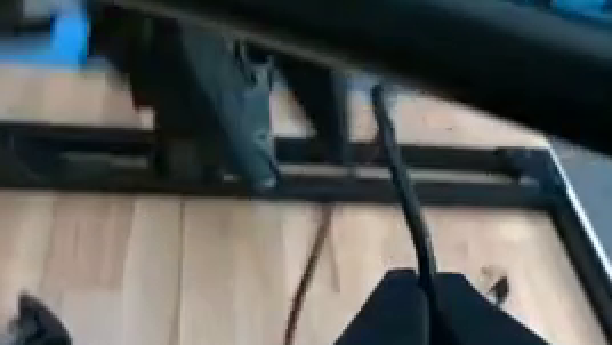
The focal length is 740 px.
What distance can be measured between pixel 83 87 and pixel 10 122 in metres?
0.096

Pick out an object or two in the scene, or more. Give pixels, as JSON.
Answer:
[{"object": "thin cord", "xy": [419, 231]}]

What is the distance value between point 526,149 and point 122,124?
1.377 feet

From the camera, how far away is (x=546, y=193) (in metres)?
0.739

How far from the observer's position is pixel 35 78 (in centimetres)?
78.2

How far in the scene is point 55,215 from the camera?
0.646m

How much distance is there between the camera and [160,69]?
25.8 cm

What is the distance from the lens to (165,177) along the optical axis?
68.2 cm

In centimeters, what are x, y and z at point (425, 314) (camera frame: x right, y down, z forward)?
(1.5, 1.7, 9.0)

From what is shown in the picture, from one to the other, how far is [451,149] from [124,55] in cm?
55.1

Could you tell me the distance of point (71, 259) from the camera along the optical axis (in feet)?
2.014

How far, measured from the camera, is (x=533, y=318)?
0.630 metres

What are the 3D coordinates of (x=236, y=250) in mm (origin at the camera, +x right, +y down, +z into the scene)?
(-59, 67, 645)

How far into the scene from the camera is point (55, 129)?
0.699m

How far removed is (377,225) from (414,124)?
6.47 inches
